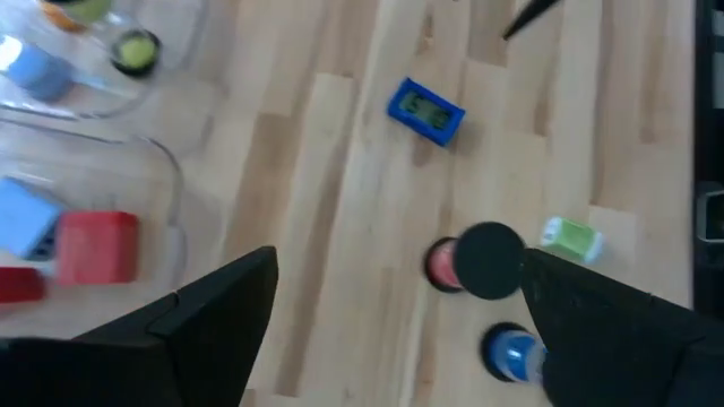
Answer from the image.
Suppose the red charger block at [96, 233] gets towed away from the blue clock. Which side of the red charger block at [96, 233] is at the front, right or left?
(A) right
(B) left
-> B
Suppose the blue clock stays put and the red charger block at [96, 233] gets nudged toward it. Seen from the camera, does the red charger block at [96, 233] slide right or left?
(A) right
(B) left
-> A
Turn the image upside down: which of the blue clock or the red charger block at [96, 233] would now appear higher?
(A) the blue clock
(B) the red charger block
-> B
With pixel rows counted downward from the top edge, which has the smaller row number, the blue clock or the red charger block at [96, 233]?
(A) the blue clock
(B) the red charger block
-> A
